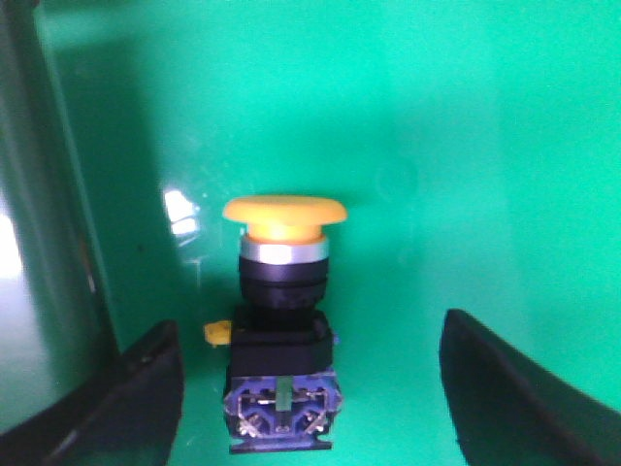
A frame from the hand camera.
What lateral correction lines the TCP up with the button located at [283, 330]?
9 millimetres to the left

